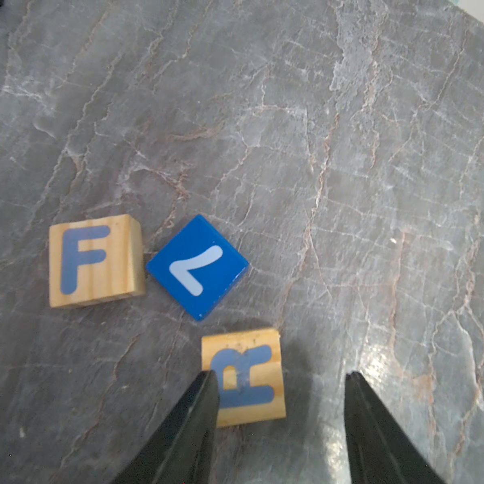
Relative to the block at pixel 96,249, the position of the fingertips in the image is lower.
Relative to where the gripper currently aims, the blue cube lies 0.032 meters to the left and 0.029 meters up.
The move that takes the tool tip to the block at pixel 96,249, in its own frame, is 0.071 meters to the left, 0.036 meters up and 0.029 meters forward.
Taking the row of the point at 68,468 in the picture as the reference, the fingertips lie above it.
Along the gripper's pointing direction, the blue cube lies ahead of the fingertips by 0.029 meters.
